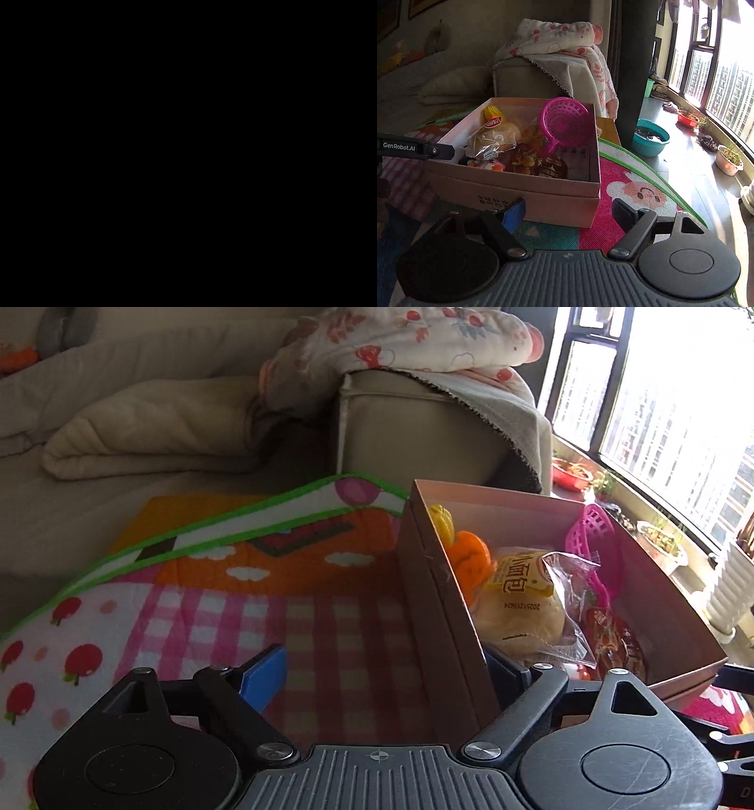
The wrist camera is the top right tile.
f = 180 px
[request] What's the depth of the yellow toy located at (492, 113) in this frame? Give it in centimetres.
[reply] ~26.4 centimetres
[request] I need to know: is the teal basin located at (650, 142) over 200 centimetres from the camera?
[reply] no
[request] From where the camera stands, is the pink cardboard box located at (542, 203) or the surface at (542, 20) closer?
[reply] the pink cardboard box located at (542, 203)
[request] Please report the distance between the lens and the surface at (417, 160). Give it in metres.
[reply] ~0.239 metres
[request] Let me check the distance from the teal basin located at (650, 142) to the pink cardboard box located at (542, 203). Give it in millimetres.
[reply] ~1149 millimetres
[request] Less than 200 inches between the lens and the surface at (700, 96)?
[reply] yes
